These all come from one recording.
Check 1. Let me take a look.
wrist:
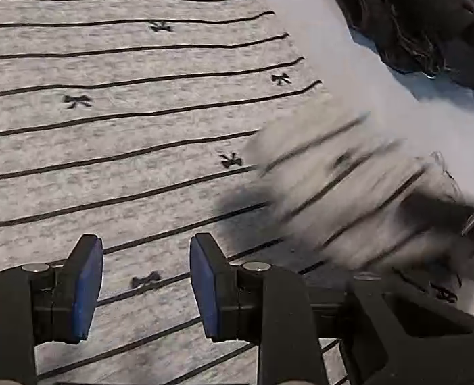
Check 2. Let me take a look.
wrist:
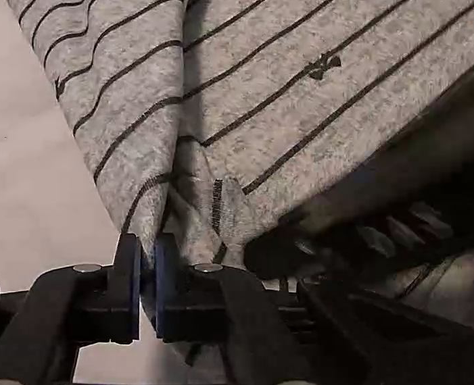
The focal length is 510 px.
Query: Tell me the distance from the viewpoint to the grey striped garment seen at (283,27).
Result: 0.250 meters
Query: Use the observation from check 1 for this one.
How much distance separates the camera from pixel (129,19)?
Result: 0.349 meters
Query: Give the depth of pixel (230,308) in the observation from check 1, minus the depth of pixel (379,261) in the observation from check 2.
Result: -0.089 meters
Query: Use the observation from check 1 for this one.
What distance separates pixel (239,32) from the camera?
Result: 0.411 meters
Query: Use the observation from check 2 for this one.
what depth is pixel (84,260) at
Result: 0.199 meters
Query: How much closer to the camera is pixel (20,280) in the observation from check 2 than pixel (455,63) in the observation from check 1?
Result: 0.289 meters
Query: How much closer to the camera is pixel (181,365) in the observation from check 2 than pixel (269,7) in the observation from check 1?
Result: 0.266 meters
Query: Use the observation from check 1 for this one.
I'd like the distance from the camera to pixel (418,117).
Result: 0.507 meters
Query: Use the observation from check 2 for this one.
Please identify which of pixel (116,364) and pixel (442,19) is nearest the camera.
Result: pixel (116,364)
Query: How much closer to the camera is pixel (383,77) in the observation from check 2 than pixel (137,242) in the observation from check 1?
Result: 0.048 meters
